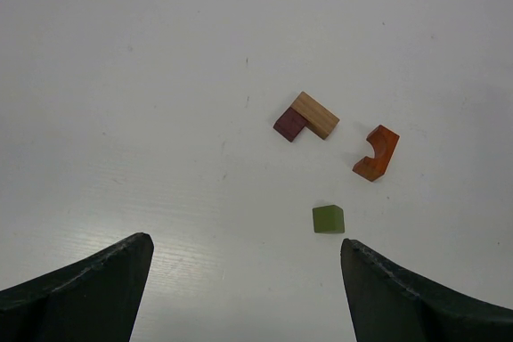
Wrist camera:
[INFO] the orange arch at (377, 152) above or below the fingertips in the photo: Above.
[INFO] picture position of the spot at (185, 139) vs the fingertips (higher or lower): Higher.
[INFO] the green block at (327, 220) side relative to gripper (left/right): Right.
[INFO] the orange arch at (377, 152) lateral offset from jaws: Right by 6.1 inches.
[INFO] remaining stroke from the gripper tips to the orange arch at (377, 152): 9.9 inches.
